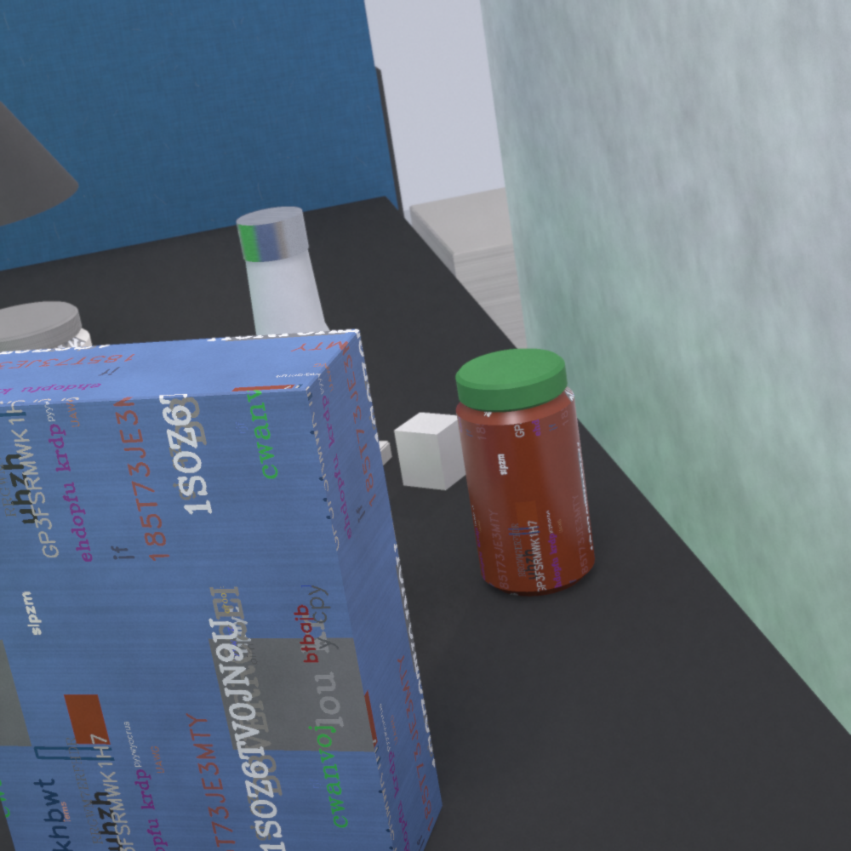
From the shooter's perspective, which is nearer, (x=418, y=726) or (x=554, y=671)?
(x=418, y=726)

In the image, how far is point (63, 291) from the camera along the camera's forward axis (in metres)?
1.611

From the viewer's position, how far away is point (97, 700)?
640 millimetres

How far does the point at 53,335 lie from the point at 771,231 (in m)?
0.465

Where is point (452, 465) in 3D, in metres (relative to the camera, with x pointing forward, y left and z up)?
(1.013, -0.017, -0.025)

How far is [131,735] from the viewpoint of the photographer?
64.2cm

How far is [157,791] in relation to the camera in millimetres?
649

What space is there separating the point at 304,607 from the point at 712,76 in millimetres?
628

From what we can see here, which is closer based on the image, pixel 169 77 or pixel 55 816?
pixel 55 816

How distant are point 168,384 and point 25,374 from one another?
0.072m

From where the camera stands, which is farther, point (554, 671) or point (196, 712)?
point (554, 671)

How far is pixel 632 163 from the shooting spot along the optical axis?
1.324 m

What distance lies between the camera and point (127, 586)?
0.615 meters

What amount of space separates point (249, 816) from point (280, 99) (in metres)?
1.201

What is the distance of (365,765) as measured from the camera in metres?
0.618

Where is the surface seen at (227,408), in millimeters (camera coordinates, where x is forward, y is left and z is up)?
(574, 69, 6)

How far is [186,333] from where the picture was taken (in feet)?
4.632
